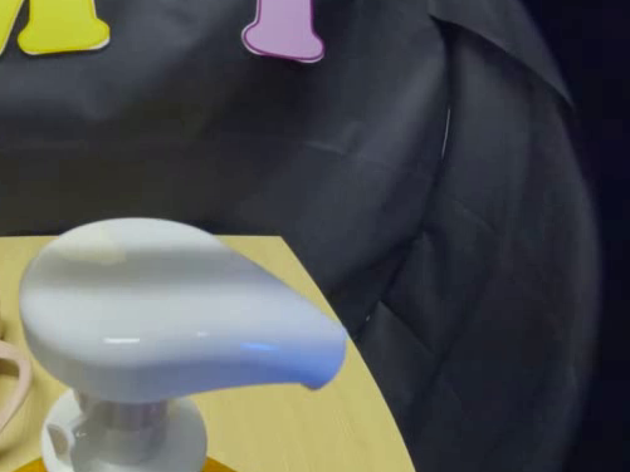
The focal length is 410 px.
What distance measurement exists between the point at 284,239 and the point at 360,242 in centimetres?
19.8

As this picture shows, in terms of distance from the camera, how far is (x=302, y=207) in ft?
2.81

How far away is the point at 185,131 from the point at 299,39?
290 mm

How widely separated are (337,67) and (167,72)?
12.64 inches

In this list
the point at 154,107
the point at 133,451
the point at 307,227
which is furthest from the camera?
the point at 307,227

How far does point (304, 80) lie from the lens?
0.73 m

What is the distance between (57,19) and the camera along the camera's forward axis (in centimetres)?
49.0

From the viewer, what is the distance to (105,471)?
0.243 feet

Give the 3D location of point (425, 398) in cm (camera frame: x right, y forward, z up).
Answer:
(33.1, 99.2, -43.6)

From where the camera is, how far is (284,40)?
26.20 inches

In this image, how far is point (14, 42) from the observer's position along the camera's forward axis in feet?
1.56

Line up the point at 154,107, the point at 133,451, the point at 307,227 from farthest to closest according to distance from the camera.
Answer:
the point at 307,227
the point at 154,107
the point at 133,451

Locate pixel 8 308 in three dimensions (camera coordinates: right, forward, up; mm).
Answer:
(-417, 446, -106)

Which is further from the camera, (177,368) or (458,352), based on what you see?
(458,352)

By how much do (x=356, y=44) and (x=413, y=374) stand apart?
0.86 m

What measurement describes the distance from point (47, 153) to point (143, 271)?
0.67 m

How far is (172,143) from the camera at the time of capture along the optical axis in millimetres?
669

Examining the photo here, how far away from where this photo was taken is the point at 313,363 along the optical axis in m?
0.07

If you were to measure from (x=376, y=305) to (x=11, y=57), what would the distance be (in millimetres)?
1057

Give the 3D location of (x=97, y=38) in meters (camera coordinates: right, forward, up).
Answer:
(-0.288, 0.531, 0.377)

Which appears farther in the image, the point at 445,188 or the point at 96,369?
the point at 445,188

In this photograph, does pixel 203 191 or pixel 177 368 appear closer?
pixel 177 368

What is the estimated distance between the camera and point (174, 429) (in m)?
0.09
